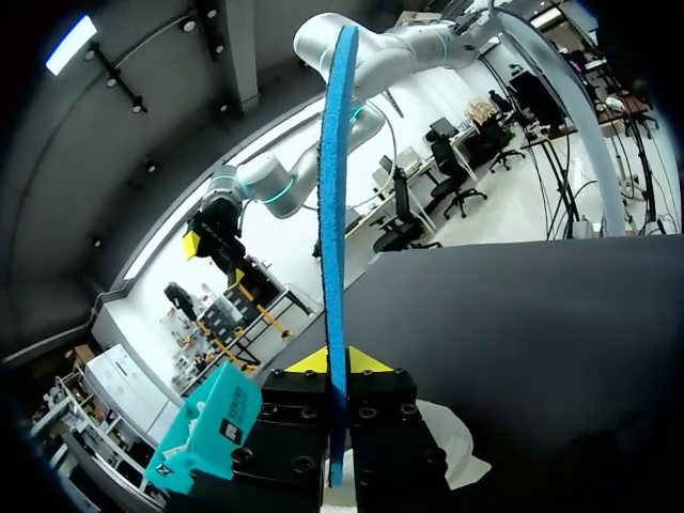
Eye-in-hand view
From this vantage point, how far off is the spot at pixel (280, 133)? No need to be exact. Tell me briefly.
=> Depth: 9 feet.
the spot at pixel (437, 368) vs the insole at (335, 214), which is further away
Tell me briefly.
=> The spot at pixel (437, 368), by depth.
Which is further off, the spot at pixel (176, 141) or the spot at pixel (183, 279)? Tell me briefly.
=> the spot at pixel (183, 279)
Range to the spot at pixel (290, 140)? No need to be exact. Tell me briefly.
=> Maybe 10 feet.
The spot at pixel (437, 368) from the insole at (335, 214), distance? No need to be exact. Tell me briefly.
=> About 1 foot apart.
